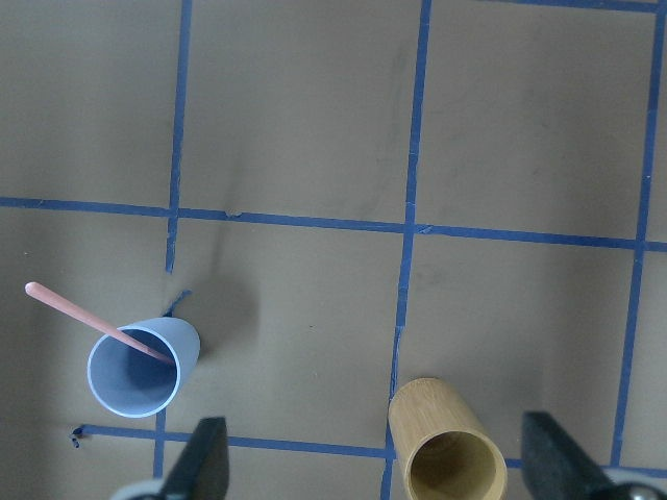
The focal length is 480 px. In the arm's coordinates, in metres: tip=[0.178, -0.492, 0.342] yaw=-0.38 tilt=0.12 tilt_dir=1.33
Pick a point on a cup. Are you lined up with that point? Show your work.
Cup: pixel (137, 367)
Where the gripper would land: (354, 309)
Gap right in the picture ≈ -0.215 m
Gap up in the picture ≈ -0.047 m
Picture right, in the arm's axes = (cos(yaw), sin(yaw)) = (cos(-0.38), sin(-0.38)) = (0.929, -0.371)
Picture up, in the arm's axes = (-sin(yaw), cos(yaw)) = (0.371, 0.929)
Move = gap right × picture right + gap up × picture up = -0.215 × (0.929, -0.371) + (-0.047) × (0.371, 0.929) = (-0.217, 0.036) m
New position = tip + move = (0.178, -0.492) + (-0.217, 0.036) = (-0.039, -0.456) m
Length of the move = √((-0.217)² + 0.036²) = 0.220 m
Lined up (within 0.02 m)? 0.220 ≥ 0.02, so no
